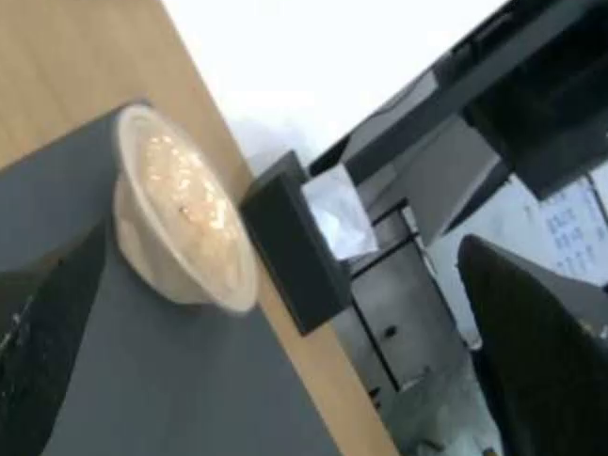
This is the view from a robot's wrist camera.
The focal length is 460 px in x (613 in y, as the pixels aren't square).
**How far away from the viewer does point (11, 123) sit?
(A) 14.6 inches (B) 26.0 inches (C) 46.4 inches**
A

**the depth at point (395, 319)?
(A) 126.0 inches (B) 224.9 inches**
A

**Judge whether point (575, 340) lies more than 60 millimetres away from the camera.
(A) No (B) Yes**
B

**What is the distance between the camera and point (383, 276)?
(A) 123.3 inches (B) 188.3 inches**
A

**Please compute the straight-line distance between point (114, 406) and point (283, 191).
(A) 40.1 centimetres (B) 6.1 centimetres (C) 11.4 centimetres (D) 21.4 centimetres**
A

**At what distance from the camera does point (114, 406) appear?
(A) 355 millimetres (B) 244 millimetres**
A

